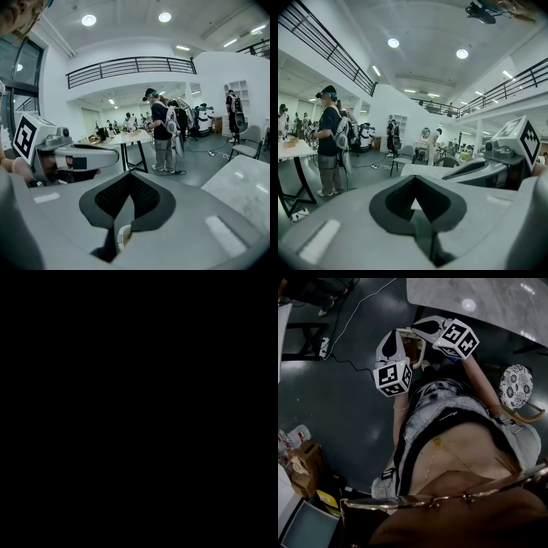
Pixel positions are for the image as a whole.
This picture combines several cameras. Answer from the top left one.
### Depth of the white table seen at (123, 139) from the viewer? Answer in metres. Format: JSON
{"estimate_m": 1.352}

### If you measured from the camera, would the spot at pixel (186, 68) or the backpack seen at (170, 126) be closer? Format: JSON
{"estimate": "backpack seen at (170, 126)"}

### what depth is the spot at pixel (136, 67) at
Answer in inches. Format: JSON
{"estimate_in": 106.3}

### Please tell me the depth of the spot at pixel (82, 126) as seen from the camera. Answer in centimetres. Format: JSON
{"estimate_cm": 385.0}

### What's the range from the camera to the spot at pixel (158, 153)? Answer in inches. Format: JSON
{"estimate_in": 53.6}

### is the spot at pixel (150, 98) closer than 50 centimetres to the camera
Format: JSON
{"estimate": false}

